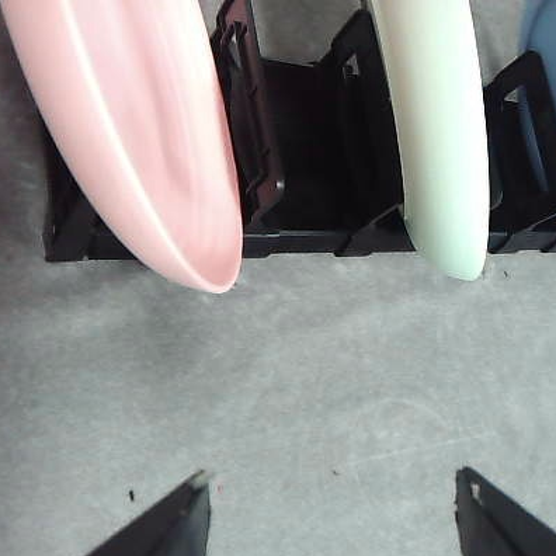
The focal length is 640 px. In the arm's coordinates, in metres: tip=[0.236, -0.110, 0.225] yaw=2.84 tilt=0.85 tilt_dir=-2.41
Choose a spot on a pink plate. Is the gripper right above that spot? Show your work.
Pink plate: pixel (170, 171)
Going straight down, the gripper lands at: (114, 537)
Offset right in the image ≈ -0.005 m, ignoring height (the point only appears right of the landing spot because of the viewpoint)
Offset up in the image ≈ 0.154 m
Image right, in the arm's axes = (cos(yaw), sin(yaw)) = (cos(2.84), sin(2.84)) = (-0.955, 0.297)
Image up, in the arm's axes = (-sin(yaw), cos(yaw)) = (-0.297, -0.955)
Move = offset right × image right + offset up × image up = -0.005 × (-0.955, 0.297) + 0.154 × (-0.297, -0.955) = (-0.041, -0.149) m
Goal = tip + move = (0.236, -0.110) + (-0.041, -0.149) = (0.195, -0.259) m
Distance to move = √((-0.041)² + (-0.149)²) = 0.155 m
Lined up (within 0.02 m)? 0.155 ≥ 0.02, so no
